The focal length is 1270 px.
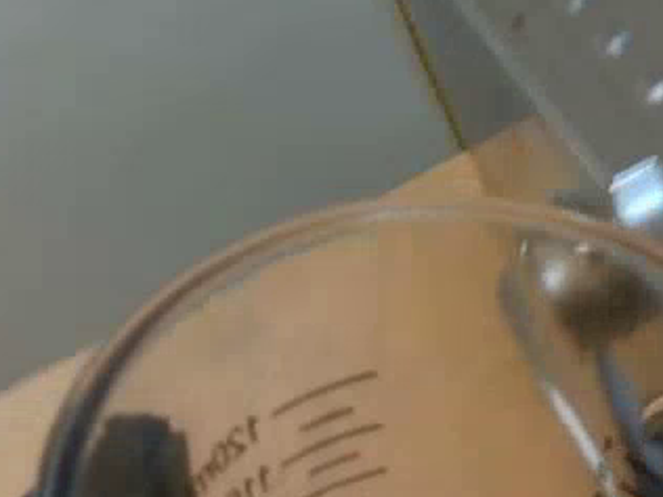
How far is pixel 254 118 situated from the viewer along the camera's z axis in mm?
1246

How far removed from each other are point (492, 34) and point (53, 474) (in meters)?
0.195

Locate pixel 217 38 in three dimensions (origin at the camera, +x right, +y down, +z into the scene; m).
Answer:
(-0.105, -0.194, 1.176)

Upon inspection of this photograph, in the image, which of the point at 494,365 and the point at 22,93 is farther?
the point at 22,93

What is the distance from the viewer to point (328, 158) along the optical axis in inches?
51.22

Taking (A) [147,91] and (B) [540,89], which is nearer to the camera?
(B) [540,89]

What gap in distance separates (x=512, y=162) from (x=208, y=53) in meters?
0.878

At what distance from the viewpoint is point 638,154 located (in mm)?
237

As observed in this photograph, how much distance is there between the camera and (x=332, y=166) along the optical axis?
1.308 m

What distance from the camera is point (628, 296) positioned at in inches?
3.88

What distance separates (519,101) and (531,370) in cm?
17.2

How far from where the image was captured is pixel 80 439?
9.8 cm

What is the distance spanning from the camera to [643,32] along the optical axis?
0.258 meters

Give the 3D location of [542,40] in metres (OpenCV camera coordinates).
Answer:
(0.045, -0.044, 0.267)

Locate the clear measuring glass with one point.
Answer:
(336, 462)

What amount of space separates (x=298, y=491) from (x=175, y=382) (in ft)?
0.063

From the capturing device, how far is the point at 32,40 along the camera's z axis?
1124mm

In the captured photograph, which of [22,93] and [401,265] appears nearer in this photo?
[401,265]
